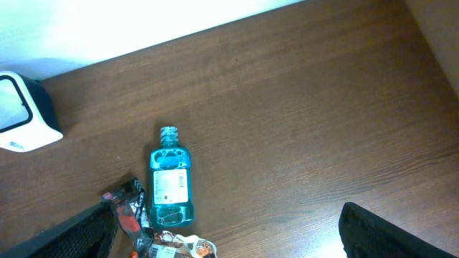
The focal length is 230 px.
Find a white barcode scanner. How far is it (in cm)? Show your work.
Location: (29, 126)
Endpoints: (31, 79), (31, 150)
Apparent span = 150 - 79 = 71 px
True span ≈ 13.2 cm
Depth = focal length · true span / apparent span = 230 · 13.2 / 71 = 42.8 cm
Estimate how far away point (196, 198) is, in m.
0.434
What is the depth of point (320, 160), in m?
0.451
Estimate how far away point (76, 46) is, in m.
0.428
